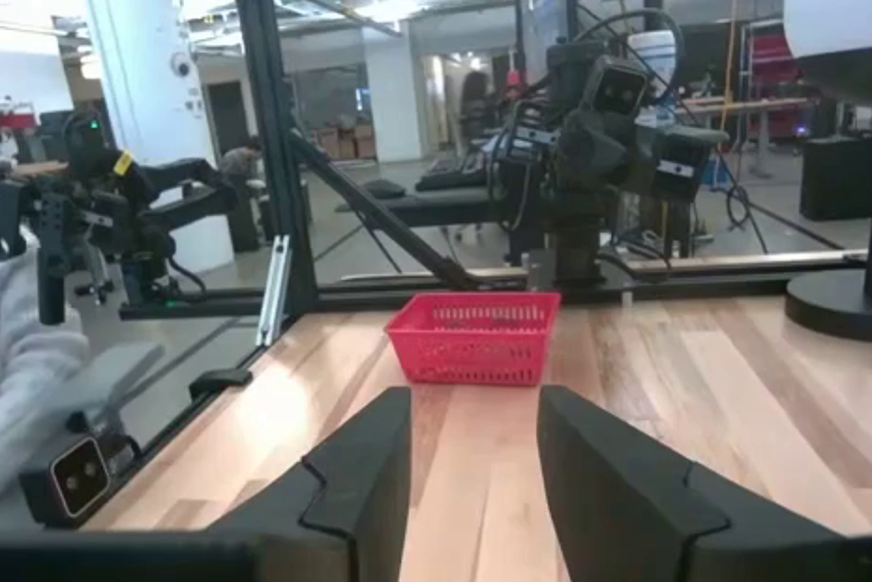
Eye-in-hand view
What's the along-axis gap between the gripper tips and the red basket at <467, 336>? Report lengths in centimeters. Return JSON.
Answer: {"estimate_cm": 39.9}
